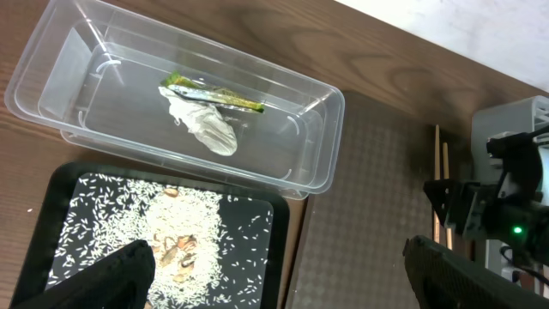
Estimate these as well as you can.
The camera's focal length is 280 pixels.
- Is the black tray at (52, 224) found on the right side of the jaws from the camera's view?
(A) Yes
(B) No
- B
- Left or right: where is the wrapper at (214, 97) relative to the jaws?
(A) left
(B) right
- A
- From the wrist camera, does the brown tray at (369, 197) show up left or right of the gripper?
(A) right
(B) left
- A
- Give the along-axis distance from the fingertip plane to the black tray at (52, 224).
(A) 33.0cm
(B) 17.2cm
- B
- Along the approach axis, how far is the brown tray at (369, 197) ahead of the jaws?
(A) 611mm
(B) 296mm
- B
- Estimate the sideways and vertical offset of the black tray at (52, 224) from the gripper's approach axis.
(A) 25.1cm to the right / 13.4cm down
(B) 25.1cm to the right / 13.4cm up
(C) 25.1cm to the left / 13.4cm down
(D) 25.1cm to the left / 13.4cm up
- C
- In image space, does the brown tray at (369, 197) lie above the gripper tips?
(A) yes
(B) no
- A
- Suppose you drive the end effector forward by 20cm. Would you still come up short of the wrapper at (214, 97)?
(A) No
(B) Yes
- B
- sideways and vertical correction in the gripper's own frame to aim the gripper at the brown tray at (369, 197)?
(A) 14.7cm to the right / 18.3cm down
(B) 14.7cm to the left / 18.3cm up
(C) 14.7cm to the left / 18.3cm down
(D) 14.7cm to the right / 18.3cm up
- A
